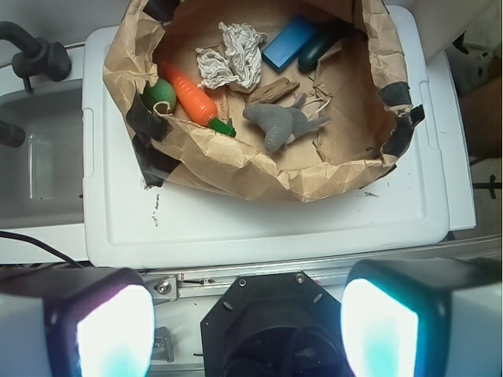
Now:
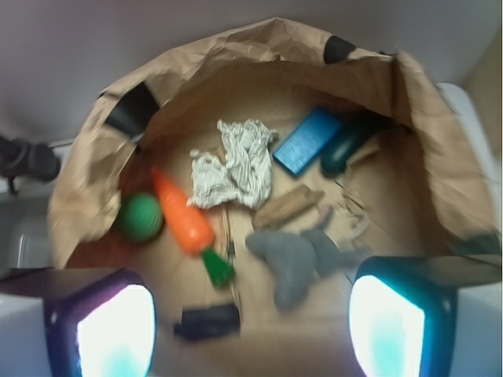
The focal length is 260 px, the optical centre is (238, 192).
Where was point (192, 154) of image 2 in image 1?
[197, 50]
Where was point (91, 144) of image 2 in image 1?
[136, 23]
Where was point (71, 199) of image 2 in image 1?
[122, 64]
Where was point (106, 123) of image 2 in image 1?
[144, 10]
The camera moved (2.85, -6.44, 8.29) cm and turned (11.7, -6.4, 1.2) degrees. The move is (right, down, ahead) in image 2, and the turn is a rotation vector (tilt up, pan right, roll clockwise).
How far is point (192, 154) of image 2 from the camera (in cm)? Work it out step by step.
Same point in image 1: (197, 50)
Lens distortion: small
With the camera's turn undone = (197, 50) rotated by (-11.7, 6.4, -1.2) degrees = (226, 114)
Shift in y = 114 − 154 = -40 px
Pixels from centre = 114 − 192 = -78 px
Depth = (focal length × move down − pixels from centre × move ahead) ÷ shift = (260 × (-6.44) − (-78) × 8.29) ÷ (-40) = (-1674.4 − (-646.62)) ÷ (-40) = -1027.78 ÷ (-40) = 25.7 cm
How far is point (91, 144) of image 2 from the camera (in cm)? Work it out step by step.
Same point in image 1: (136, 23)
Lens distortion: too large to triangulate
Depth ≈ 16.0 cm
